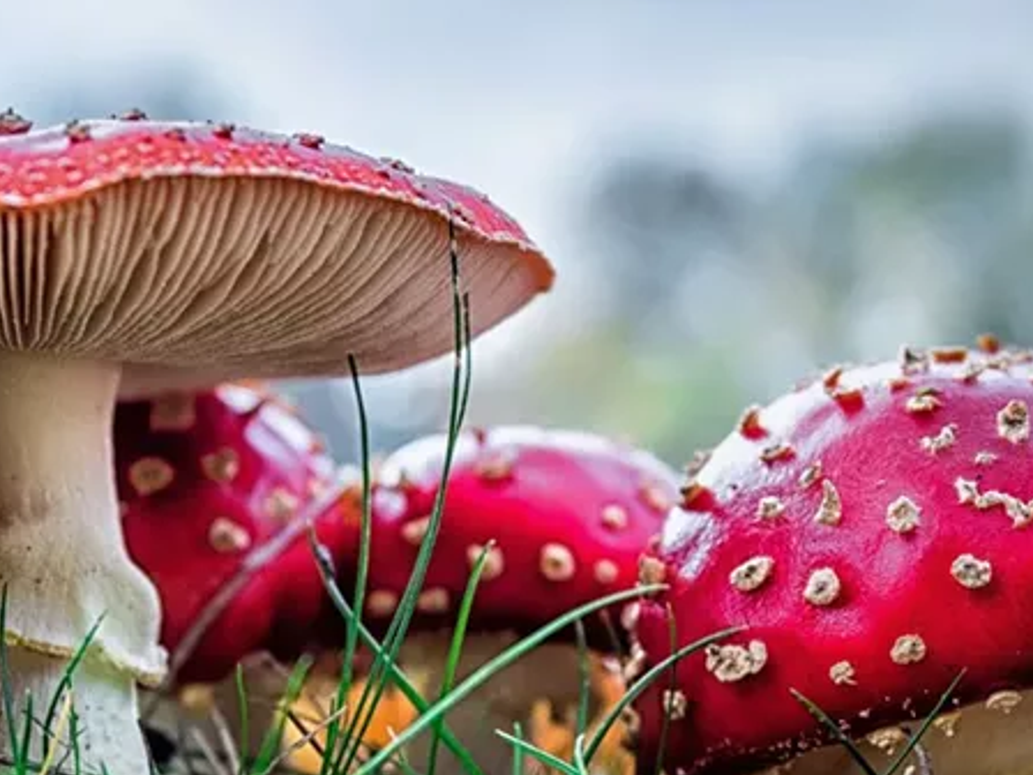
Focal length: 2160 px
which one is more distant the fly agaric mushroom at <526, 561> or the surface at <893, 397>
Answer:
fly agaric mushroom at <526, 561>
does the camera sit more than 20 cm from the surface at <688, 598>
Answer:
Yes.
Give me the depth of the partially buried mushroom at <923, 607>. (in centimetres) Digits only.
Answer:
34.1
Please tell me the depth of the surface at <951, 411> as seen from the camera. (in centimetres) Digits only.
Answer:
35.9
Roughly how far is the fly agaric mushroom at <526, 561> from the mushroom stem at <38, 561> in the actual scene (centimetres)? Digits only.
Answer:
11.0
